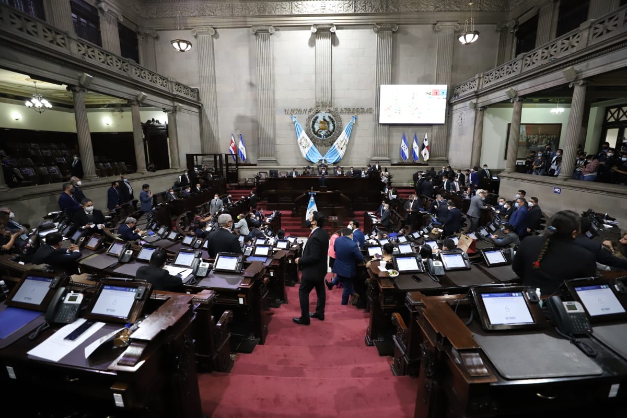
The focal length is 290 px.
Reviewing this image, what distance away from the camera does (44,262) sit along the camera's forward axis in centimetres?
387

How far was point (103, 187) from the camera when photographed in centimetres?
1028

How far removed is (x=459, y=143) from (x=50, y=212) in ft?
57.5

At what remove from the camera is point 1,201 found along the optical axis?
7223mm

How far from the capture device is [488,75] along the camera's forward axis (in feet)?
42.7

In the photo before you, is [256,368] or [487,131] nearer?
[256,368]

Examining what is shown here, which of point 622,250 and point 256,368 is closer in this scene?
point 256,368

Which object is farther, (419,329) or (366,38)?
(366,38)

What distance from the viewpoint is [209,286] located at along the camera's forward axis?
367cm

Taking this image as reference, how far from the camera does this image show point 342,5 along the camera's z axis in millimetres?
15938

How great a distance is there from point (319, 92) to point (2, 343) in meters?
16.9

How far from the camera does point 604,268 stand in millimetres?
4121

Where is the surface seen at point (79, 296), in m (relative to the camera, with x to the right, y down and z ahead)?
(-1.95, 0.73, 2.41)

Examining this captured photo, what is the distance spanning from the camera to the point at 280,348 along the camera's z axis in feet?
12.3

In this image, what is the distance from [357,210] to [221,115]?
10.4 m

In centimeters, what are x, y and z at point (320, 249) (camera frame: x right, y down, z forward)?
(10, 61, 435)

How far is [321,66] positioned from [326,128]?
11.4 ft

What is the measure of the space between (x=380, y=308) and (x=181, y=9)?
1963 cm

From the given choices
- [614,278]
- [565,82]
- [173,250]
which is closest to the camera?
[614,278]

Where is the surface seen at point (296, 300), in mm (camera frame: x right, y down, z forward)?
(-346, 1855, 5891)

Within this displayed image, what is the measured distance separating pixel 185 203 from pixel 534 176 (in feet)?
41.2

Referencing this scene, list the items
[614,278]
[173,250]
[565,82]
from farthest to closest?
[565,82]
[173,250]
[614,278]

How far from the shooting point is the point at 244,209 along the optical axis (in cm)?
1142
